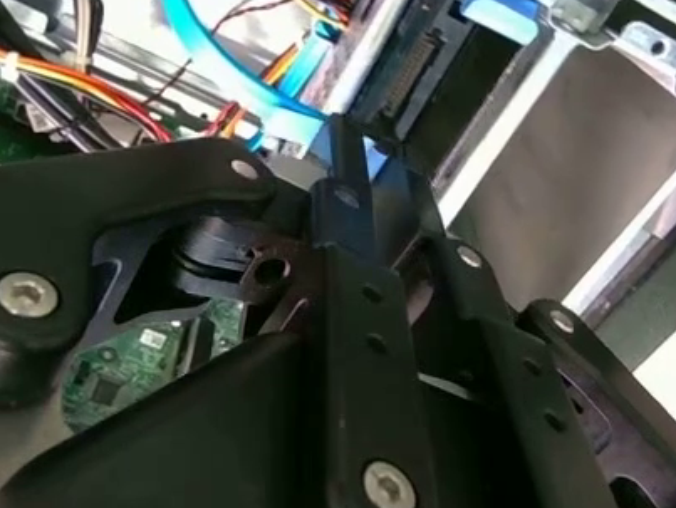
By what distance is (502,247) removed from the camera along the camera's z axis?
0.899 feet

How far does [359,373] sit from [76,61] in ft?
0.686

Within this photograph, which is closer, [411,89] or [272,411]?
[272,411]

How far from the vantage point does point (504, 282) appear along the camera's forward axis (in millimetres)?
262

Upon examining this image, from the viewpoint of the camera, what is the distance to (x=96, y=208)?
0.085 metres

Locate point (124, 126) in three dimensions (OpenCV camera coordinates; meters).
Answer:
(-0.097, -0.058, 0.295)

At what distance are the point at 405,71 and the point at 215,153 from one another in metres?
0.070

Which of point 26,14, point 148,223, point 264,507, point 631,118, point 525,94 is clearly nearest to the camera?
point 264,507

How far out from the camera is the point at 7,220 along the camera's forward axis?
3.02 inches

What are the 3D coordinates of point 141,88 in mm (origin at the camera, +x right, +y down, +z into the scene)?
(-95, -80, 313)

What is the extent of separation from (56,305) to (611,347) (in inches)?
5.93

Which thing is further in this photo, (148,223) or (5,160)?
(5,160)

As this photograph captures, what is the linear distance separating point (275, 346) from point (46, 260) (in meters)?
0.030

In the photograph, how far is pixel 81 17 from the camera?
236mm

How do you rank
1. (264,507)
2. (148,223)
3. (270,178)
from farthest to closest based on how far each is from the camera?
(270,178) → (148,223) → (264,507)

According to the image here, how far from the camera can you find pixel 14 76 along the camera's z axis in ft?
0.684

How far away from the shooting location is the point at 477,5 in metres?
0.140

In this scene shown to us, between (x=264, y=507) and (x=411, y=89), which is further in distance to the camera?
(x=411, y=89)

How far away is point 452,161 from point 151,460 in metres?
0.125

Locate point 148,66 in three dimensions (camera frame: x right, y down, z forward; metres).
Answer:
(-0.092, -0.091, 0.312)

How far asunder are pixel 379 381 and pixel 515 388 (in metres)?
0.021

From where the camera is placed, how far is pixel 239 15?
11.70 inches

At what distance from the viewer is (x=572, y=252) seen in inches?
8.84
